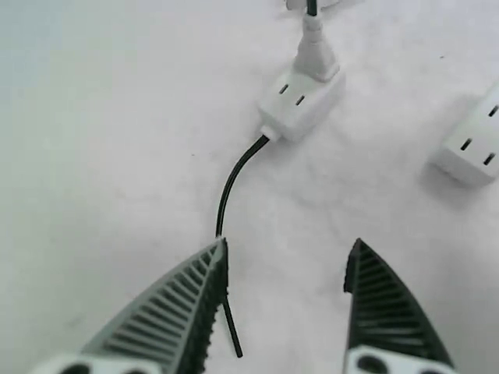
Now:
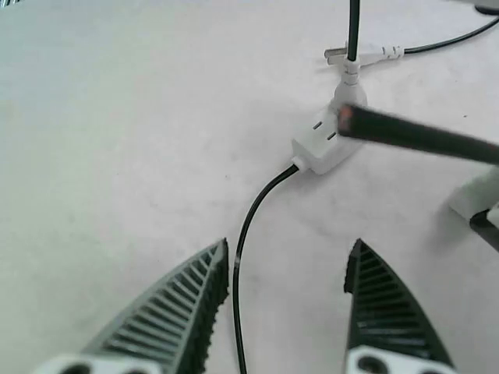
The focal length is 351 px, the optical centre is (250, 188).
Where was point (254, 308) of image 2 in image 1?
[243, 291]
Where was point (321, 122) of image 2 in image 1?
[287, 85]
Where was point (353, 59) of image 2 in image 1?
[314, 14]
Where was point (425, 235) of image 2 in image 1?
[407, 195]
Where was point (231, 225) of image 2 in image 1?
[206, 208]
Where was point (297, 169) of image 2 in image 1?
[268, 140]
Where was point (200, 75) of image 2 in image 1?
[145, 36]
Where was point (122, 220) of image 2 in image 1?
[90, 216]
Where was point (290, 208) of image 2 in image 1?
[266, 182]
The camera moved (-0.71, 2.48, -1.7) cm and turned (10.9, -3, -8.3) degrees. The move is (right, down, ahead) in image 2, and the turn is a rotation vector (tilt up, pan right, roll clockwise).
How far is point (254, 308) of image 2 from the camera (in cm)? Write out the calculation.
Same point in image 1: (243, 291)
Lens distortion: small
Without the rotation = (243, 291) rotated by (-10.9, 3, 8.3) degrees = (240, 367)
Disparity in y = 367 - 308 = 59 px
Pixels from centre = 367 - 188 = 179 px
Depth = (focal length * move down - pixels from centre * move ahead) / disparity = (351 * 2.48 - 179 * (-1.7)) / 59 = (870.48 - (-304.3)) / 59 = 1174.78 / 59 = 19.9 cm
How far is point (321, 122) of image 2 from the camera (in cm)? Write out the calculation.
Same point in image 1: (287, 85)
Lens distortion: small
Without the rotation = (287, 85) rotated by (-10.9, 3, 8.3) degrees = (313, 161)
Disparity in y = 161 - 122 = 39 px
Pixels from centre = 161 - 188 = -27 px
Depth = (focal length * move down - pixels from centre * move ahead) / disparity = (351 * 2.48 - (-27) * (-1.7)) / 39 = (870.48 - 45.9) / 39 = 824.58 / 39 = 21.1 cm
